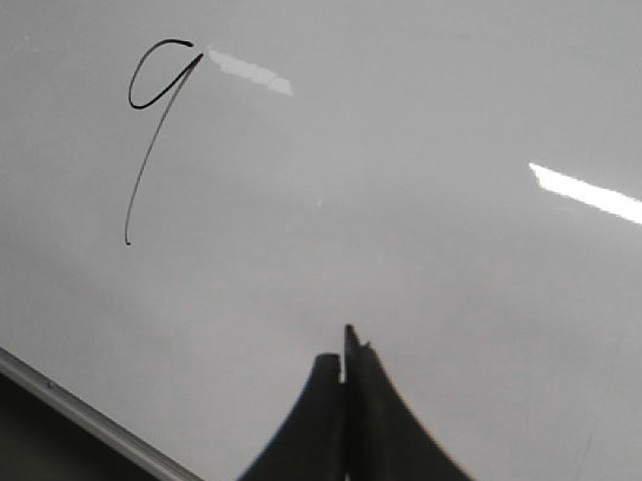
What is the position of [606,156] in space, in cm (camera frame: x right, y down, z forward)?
(15.2, -4.5, 30.6)

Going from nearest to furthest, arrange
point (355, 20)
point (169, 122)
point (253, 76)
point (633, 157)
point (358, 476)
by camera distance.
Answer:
point (358, 476) → point (633, 157) → point (355, 20) → point (253, 76) → point (169, 122)

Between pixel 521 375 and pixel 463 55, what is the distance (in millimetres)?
186

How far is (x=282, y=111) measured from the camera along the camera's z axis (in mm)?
383

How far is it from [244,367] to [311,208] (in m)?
0.12

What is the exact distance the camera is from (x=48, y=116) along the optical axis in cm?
46.1

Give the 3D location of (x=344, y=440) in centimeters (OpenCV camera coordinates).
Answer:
(0.3, 2.9, 8.5)

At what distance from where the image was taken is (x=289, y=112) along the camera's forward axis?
1.249 ft

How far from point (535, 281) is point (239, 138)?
212 millimetres

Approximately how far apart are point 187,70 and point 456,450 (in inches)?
12.13

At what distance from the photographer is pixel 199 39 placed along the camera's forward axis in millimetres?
407

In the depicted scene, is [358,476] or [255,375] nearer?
[358,476]

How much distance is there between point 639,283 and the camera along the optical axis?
304mm

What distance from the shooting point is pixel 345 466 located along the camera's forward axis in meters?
0.09

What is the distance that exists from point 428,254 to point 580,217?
0.283 ft

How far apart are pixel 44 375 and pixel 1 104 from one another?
0.22 m

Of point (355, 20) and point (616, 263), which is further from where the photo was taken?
point (355, 20)

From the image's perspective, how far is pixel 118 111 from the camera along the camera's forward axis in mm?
438

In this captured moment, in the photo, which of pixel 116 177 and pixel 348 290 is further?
pixel 116 177

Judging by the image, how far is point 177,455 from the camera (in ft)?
1.43

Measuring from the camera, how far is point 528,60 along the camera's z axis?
12.55 inches

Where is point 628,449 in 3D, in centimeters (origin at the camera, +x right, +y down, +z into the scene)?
(16.6, 11.2, 31.1)

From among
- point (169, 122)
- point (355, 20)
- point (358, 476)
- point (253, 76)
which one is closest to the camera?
point (358, 476)
